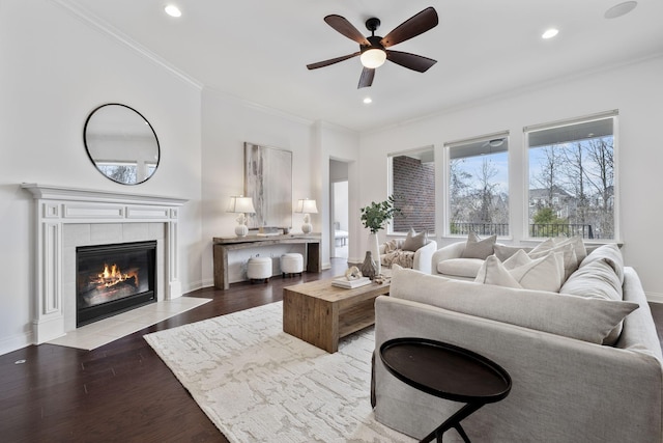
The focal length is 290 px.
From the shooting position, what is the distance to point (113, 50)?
10.5ft

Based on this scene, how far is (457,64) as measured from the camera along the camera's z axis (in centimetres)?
386

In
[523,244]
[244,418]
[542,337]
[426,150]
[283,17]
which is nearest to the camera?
[542,337]

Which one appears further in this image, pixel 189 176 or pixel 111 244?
pixel 189 176

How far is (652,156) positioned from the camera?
370 centimetres

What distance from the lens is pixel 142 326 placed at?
293 cm

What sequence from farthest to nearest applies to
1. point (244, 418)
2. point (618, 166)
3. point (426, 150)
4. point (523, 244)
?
point (426, 150), point (523, 244), point (618, 166), point (244, 418)

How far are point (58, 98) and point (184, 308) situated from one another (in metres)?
2.46

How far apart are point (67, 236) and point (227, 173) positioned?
7.82 feet

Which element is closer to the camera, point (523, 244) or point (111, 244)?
point (111, 244)

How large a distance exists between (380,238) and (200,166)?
4.02 meters

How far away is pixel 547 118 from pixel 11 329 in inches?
266

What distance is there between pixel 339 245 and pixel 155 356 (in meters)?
7.60

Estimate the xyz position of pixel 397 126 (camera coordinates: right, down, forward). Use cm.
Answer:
(143, -207, 631)

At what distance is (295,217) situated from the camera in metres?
5.91

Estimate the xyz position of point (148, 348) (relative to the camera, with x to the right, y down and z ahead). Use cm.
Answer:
(-155, 107, 246)

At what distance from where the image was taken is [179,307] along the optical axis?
3523 millimetres

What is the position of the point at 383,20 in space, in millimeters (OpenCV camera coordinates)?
(537, -2065, 2986)

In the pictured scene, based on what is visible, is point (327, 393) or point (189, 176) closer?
point (327, 393)

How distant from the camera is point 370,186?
22.2ft

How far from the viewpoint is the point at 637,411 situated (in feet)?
2.90

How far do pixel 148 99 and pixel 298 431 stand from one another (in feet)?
13.0

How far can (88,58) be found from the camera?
2967mm
